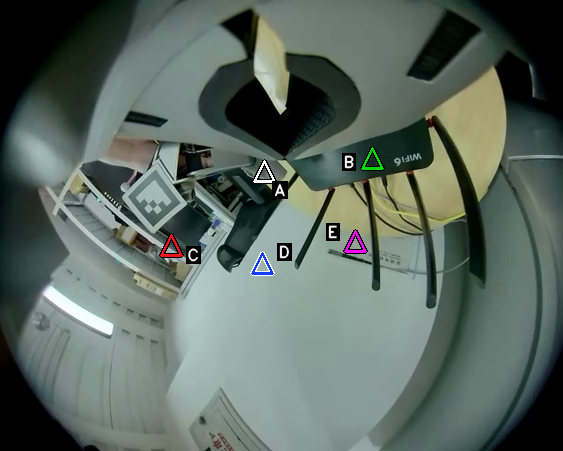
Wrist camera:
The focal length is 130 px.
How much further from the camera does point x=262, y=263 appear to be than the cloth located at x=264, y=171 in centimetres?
48.4 cm
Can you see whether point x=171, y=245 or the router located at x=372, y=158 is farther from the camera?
point x=171, y=245
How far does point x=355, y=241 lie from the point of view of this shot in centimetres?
44.1 cm
